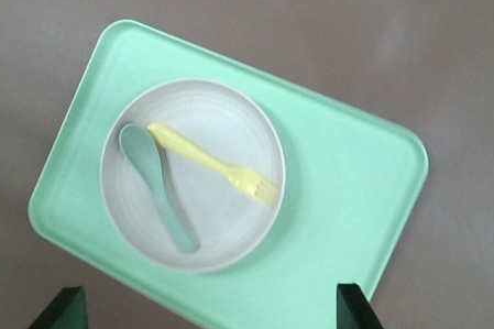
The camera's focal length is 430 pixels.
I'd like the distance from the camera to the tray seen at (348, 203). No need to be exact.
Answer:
around 42 cm
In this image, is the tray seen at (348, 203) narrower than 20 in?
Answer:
yes
